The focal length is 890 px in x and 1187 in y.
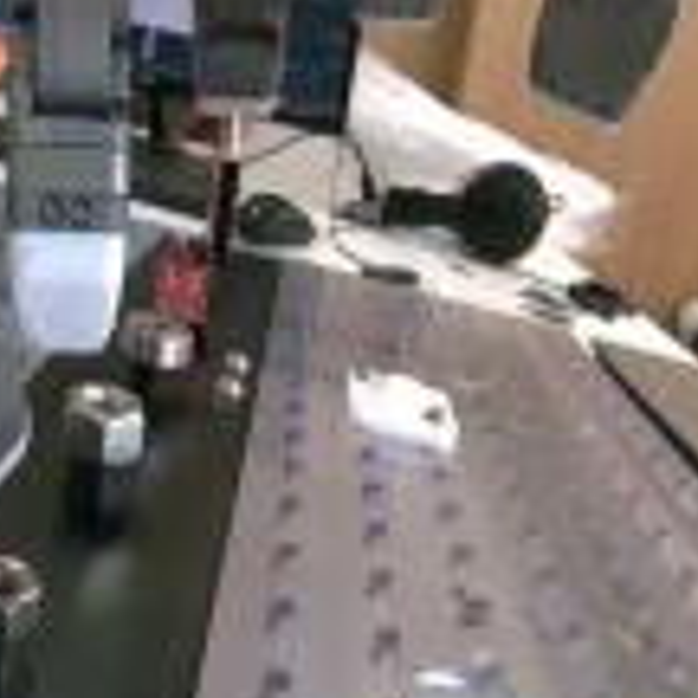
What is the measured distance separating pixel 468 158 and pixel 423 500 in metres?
0.999

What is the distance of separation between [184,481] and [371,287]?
302mm

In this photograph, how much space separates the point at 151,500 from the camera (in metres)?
0.217

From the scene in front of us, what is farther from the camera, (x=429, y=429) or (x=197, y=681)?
(x=429, y=429)

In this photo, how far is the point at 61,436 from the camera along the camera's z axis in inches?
9.16

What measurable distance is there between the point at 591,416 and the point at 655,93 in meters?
2.538

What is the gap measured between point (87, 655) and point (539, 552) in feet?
0.504

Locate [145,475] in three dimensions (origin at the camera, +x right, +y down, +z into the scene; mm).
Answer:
(-53, 25, 228)

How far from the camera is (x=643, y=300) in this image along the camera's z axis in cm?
286.1

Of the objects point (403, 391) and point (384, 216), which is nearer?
point (403, 391)

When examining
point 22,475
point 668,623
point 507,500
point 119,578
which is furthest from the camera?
point 507,500

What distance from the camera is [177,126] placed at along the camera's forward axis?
4.300 feet

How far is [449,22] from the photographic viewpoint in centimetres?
289.8

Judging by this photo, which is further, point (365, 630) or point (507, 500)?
point (507, 500)

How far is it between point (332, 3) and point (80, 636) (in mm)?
1055

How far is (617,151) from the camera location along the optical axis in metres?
2.775

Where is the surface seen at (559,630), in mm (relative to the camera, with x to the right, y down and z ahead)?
(52, 53, 235)

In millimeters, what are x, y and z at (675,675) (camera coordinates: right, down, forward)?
(79, 60, 232)

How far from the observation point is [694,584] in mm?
283

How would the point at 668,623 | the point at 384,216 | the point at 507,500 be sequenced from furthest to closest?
the point at 384,216, the point at 507,500, the point at 668,623

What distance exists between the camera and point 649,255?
2.840m

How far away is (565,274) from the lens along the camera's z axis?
120.3 cm

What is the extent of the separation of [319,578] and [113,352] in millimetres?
110
